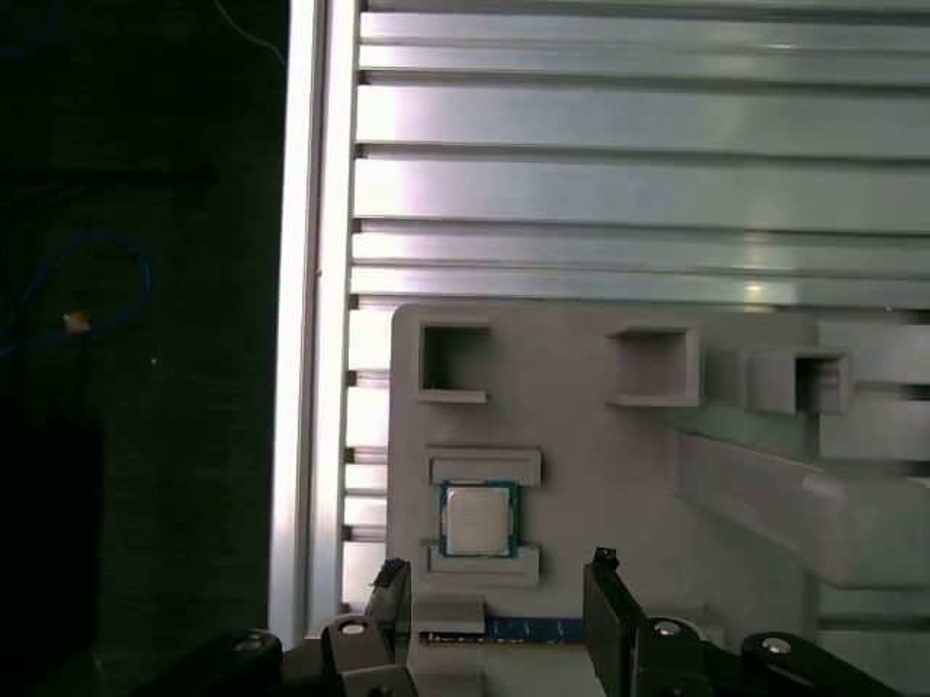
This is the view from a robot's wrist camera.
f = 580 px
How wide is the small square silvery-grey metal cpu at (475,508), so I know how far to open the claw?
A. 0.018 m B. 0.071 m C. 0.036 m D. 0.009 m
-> C. 0.036 m
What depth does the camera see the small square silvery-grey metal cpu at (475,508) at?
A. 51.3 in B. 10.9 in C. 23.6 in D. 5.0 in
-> B. 10.9 in
